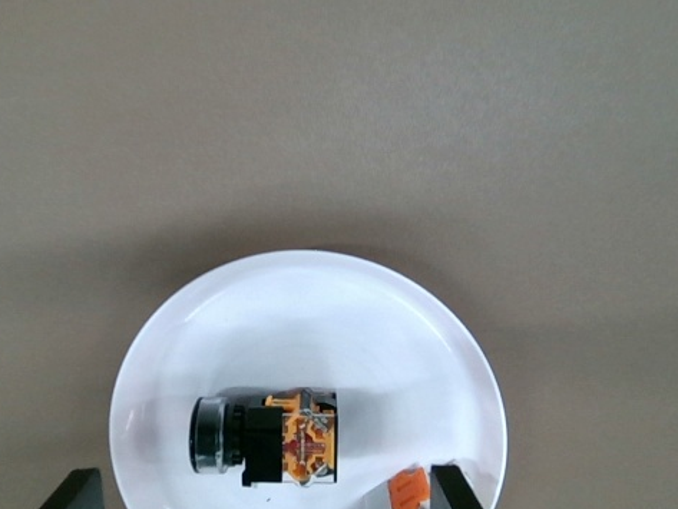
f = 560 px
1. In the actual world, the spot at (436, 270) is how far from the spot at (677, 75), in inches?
5.2 inches
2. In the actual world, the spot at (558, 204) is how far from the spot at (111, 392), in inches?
9.2 inches
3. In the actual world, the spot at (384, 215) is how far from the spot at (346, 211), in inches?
0.7 inches
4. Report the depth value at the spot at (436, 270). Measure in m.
0.261 metres
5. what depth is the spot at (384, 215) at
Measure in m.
0.258 metres
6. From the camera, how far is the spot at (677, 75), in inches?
9.8 inches
